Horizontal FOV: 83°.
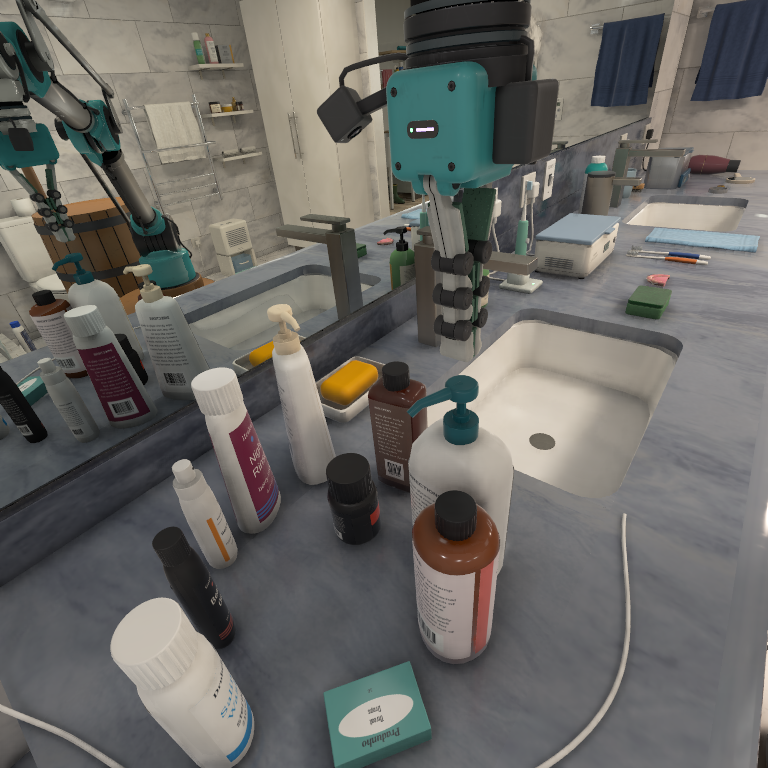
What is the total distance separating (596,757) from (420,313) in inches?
26.24

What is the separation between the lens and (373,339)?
34.96 inches

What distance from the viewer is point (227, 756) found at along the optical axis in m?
0.32

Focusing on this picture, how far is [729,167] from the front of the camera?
1.92 m

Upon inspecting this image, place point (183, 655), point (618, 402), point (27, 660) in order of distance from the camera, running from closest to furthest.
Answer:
point (183, 655) → point (27, 660) → point (618, 402)

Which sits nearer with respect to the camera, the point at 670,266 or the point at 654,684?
the point at 654,684

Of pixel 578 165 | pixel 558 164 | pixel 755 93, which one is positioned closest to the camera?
pixel 558 164

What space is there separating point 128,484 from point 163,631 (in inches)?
14.66

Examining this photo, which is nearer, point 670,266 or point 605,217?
point 670,266

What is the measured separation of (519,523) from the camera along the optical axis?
1.634 ft

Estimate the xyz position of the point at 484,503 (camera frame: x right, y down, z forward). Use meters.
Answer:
(0.082, 0.098, 0.354)

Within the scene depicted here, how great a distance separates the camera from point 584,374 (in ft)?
3.12

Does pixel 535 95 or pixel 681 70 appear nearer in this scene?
pixel 535 95

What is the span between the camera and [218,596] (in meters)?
0.39

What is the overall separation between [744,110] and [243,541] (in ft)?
10.28

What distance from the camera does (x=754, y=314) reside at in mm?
862

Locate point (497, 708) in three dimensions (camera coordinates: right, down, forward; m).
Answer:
(0.092, 0.264, 0.352)

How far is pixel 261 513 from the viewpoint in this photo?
0.51 meters

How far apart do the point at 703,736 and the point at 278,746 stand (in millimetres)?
326

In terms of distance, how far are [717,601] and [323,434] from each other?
17.22 inches

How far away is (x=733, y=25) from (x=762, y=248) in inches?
69.67

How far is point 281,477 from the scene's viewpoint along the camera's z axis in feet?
1.94

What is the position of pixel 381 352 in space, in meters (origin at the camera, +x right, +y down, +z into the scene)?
(-0.005, -0.063, 0.859)
